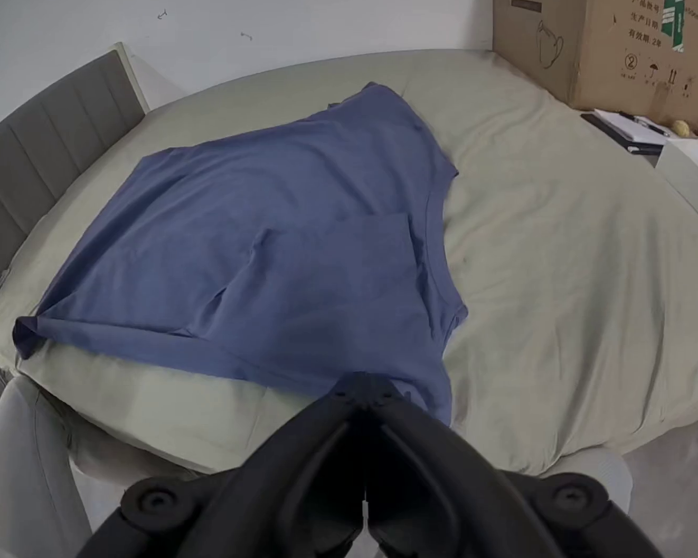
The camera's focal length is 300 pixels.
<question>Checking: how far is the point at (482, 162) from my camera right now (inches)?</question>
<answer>14.3 inches</answer>
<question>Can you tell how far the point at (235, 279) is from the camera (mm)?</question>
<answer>288 millimeters</answer>
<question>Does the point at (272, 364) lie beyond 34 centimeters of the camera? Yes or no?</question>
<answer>no</answer>
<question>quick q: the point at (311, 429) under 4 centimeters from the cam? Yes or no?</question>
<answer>no</answer>
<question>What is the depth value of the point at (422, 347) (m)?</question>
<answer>0.220 meters</answer>
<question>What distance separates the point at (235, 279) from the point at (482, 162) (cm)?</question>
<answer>34.5 centimeters</answer>
